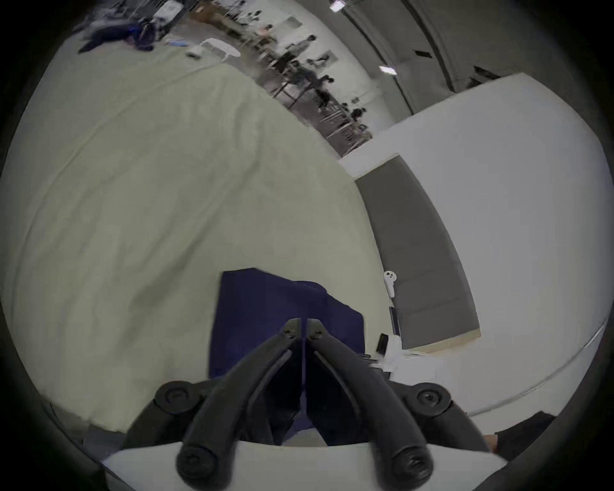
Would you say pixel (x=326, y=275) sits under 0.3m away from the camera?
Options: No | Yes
No
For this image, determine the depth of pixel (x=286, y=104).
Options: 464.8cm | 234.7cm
234.7cm
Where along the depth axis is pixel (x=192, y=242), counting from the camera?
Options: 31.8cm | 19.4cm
19.4cm
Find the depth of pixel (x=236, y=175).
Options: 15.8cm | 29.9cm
29.9cm
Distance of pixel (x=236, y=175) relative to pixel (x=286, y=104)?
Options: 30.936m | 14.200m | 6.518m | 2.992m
2.992m
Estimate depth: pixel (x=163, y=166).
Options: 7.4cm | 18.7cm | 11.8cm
18.7cm
